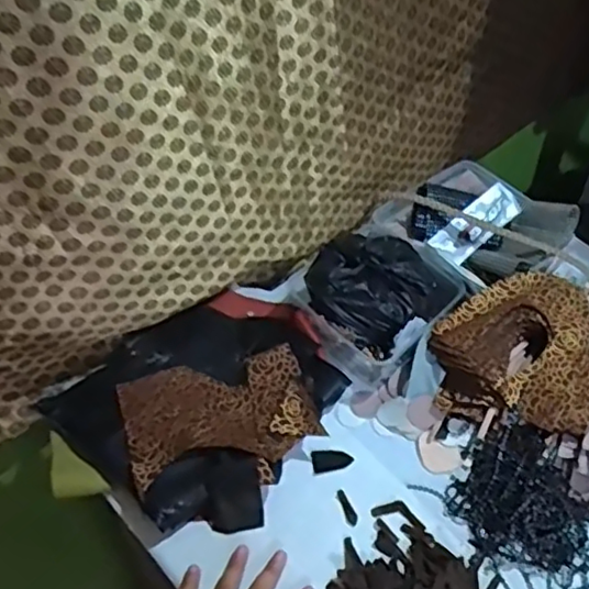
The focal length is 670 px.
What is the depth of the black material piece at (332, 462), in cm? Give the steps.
Edge pixels: (311, 464), (353, 458)
True size ≈ 4.5 cm
Size in the image = √((353 − 311)² + (464 − 458)²) = 42 px
Distance from the camera = focal length × true size / size in the image = 670 × 4.5 / 42 = 71.8 cm
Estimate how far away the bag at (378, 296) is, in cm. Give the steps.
Edge pixels: (327, 243), (420, 316)
True size ≈ 13.5 cm
Size in the image = √((420 − 327)² + (316 − 243)²) = 118 px
Distance from the camera = focal length × true size / size in the image = 670 × 13.5 / 118 = 76.7 cm
